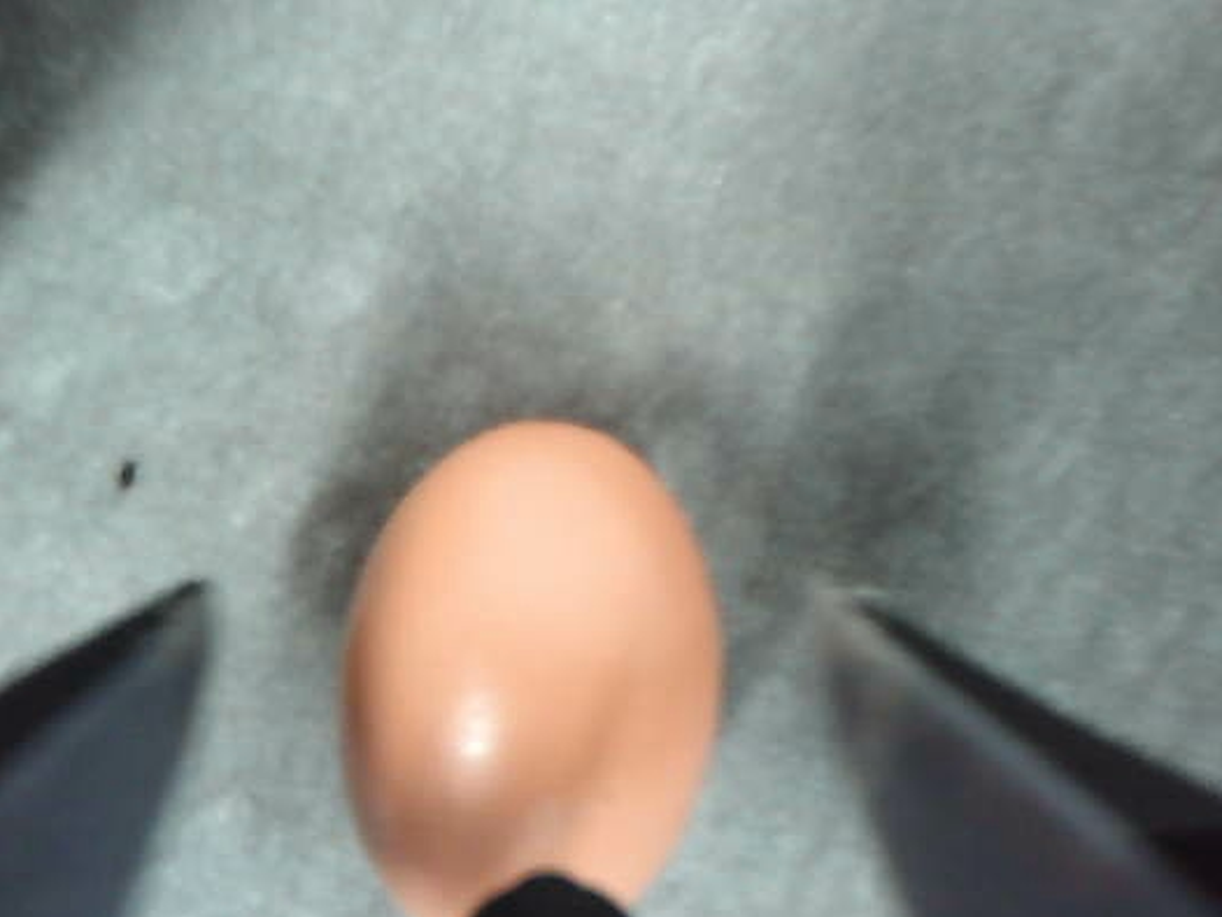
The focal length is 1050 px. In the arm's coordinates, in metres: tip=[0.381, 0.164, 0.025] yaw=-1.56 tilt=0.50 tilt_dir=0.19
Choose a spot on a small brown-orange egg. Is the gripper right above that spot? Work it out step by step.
Small brown-orange egg: pixel (534, 664)
Where the gripper would land: (534, 606)
Error right in the image ≈ 0.002 m
Error up in the image ≈ -0.004 m
Image right, in the arm's axes = (cos(yaw), sin(yaw)) = (cos(-1.56), sin(-1.56)) = (0.011, -1.000)
Image up, in the arm's axes = (-sin(yaw), cos(yaw)) = (1.000, 0.011)
Move = error right · image right + error up · image up = 0.002 · (0.011, -1.000) + (-0.004) · (1.000, 0.011) = (-0.004, -0.002) m
New position = tip + move = (0.381, 0.164) + (-0.004, -0.002) = (0.377, 0.162) m
Length of the move = √((-0.004)² + (-0.002)²) = 0.004 m
Lined up (within 0.02 m)? 0.004 < 0.02, so yes
